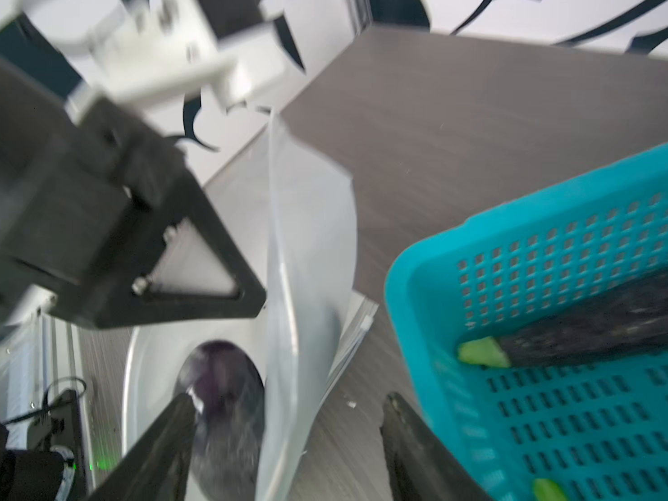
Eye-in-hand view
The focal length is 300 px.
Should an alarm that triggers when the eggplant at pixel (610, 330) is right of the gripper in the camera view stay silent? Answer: no
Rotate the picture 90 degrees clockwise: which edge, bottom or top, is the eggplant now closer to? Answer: bottom
